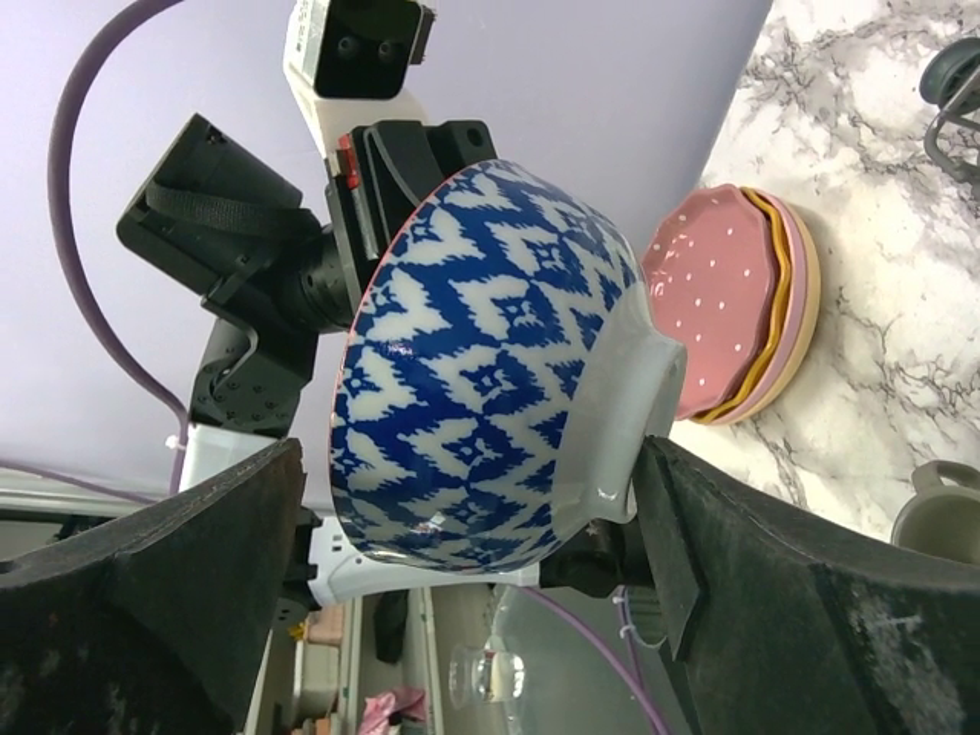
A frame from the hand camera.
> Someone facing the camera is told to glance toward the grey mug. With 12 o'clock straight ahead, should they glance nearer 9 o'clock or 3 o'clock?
9 o'clock
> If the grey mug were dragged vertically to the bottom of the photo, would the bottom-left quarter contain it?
no
